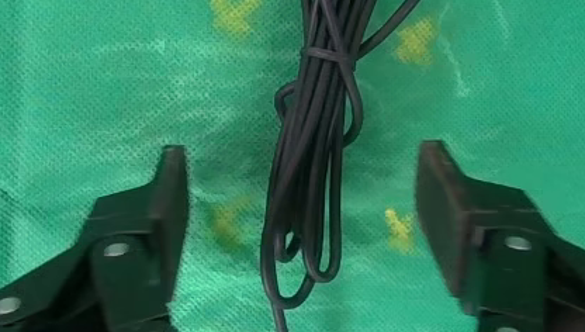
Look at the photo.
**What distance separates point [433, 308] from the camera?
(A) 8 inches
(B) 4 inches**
A

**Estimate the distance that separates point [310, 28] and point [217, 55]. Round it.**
1 inch

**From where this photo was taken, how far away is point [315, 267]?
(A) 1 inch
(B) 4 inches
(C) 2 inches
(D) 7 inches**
D

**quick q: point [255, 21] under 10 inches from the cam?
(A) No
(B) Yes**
B

